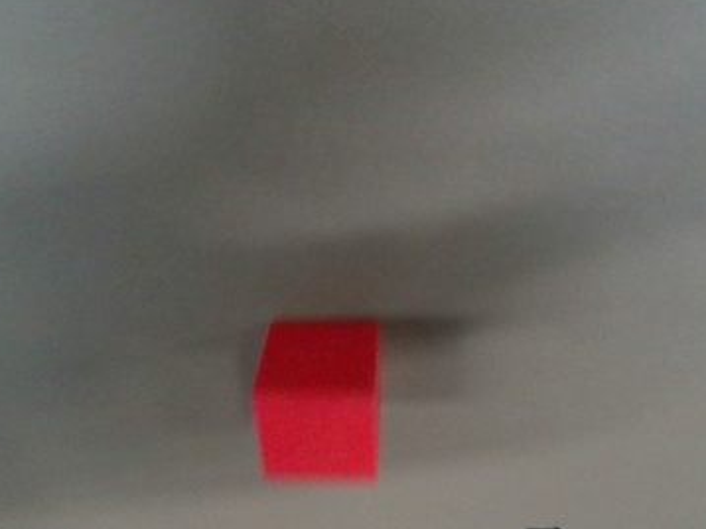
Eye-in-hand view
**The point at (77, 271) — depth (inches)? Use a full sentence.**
Looking through the camera, the point at (77, 271) is about 9.8 in away.

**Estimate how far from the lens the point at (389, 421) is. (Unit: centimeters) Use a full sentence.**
The depth of the point at (389, 421) is 27.1 cm.

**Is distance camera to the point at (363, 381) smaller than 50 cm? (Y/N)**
Y

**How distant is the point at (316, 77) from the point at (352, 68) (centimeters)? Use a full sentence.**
The direct distance between the point at (352, 68) and the point at (316, 77) works out to 1.0 cm.

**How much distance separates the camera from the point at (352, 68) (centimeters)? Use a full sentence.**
Along the camera's viewing axis, the point at (352, 68) is 20.7 cm out.

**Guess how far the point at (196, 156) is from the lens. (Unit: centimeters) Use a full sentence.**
From the viewpoint of this photo, the point at (196, 156) is 22.4 cm away.

